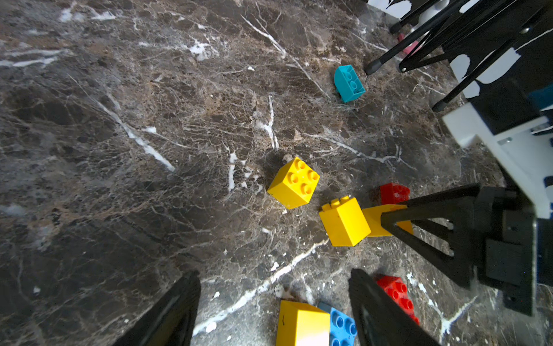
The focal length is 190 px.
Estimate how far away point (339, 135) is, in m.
0.284
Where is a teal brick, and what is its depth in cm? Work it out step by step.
Position in the image: (348, 83)
Edges: (338, 67), (356, 99)
Size in pixels = sqrt((356 - 338)**2 + (99 - 67)**2) = 37 px
Real size ~ 5.3 cm
Depth = focal length * real size / size in pixels = 190 * 5.3 / 37 = 27.2 cm
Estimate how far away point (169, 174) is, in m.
0.175
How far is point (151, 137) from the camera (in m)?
0.178
